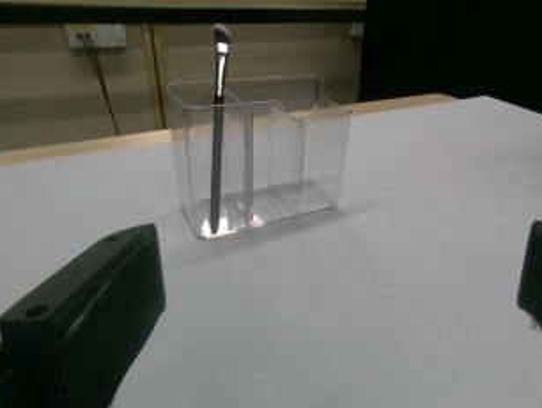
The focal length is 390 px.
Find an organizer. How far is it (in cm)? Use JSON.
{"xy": [286, 126], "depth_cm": 27.3}
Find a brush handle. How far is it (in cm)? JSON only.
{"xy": [215, 196], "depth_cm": 27.5}
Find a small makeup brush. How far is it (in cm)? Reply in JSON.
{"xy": [220, 31], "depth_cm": 28.4}
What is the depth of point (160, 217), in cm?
31.2
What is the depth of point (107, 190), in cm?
34.1
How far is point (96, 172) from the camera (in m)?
0.365
